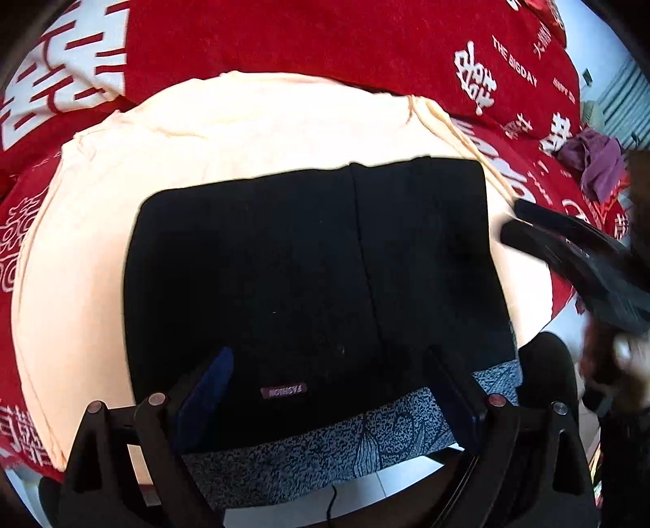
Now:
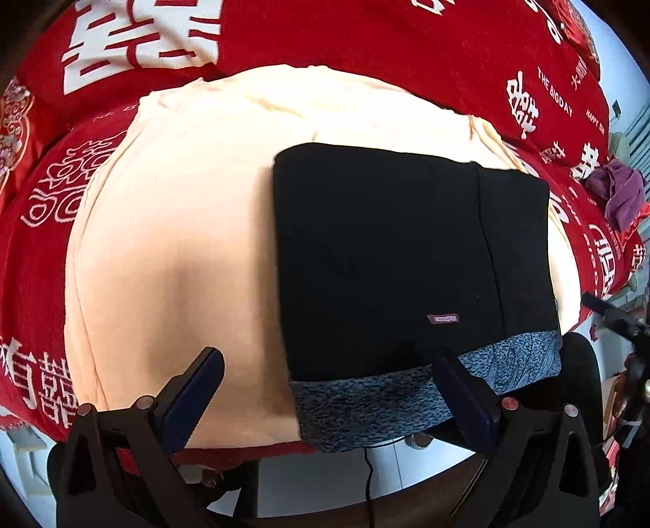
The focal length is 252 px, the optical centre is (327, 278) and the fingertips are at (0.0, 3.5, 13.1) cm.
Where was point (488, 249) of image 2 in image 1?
[366, 276]
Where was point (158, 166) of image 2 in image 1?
[65, 226]
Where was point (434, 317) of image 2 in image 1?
[270, 390]
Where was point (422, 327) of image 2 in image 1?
[260, 404]
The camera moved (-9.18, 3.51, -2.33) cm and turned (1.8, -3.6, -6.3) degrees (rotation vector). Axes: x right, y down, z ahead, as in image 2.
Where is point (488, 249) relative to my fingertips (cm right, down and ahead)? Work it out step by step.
Same point in image 1: (366, 276)
Lens distortion: too large to triangulate
Depth ≈ 15.9 cm
Right of the camera ≈ 12.0 cm
Down from the camera ≈ -2.1 cm
Offset = (right, down, depth) - fingertips = (12.0, -2.1, 15.9) - (0.0, 3.5, 13.1) = (12.0, -5.6, 2.8) cm
Between the fingers? no
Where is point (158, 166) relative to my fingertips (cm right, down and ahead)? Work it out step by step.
Same point in image 1: (65, 226)
Lens distortion: too large to triangulate
Depth ≈ 19.9 cm
Right of the camera ≈ -17.5 cm
Down from the camera ≈ -11.6 cm
Offset = (right, down, depth) - fingertips = (-17.5, -11.6, 19.9) - (0.0, 3.5, 13.1) = (-17.5, -15.1, 6.8) cm
Between the fingers? no
